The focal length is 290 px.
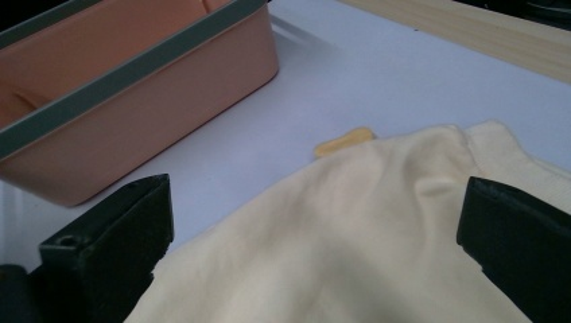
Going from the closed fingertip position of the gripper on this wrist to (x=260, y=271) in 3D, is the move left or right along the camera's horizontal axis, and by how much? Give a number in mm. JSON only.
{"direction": "left", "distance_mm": 23}

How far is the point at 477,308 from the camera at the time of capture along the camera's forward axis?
132 millimetres

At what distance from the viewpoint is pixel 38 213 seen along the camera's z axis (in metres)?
0.26

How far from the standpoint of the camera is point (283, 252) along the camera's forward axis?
0.587ft

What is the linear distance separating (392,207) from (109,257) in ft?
0.50

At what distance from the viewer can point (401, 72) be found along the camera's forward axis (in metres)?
0.26

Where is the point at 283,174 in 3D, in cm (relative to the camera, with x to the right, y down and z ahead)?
(-0.1, 1.0, 22.7)

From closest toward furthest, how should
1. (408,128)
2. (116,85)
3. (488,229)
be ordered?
(488,229), (116,85), (408,128)

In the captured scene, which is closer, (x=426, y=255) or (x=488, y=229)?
(x=488, y=229)

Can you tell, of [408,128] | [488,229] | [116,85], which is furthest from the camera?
[408,128]

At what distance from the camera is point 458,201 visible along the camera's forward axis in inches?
6.35

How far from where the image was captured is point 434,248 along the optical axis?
0.16 m

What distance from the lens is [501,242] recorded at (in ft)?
0.24

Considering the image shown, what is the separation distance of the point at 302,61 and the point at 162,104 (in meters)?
0.15

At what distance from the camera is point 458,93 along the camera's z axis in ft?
0.77

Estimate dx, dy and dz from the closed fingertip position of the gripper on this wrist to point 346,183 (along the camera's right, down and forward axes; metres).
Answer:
(0.031, 0.008, 0.079)

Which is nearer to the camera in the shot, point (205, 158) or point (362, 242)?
point (362, 242)

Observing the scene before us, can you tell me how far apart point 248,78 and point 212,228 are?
0.483 feet

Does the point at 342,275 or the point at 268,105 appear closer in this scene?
the point at 342,275

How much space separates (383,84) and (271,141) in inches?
4.42

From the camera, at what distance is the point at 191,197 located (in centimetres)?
23.4

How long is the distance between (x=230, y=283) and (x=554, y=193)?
0.18 metres

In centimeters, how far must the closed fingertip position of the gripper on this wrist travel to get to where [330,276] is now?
8.5

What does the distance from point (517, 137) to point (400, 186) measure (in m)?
0.10

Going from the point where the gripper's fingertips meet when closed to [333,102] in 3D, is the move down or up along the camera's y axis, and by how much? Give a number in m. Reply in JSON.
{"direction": "up", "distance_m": 0.059}

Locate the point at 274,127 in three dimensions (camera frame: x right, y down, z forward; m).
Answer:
(-0.010, -0.030, 0.259)

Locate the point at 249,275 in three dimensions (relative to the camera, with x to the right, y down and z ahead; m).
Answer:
(-0.021, 0.067, 0.172)
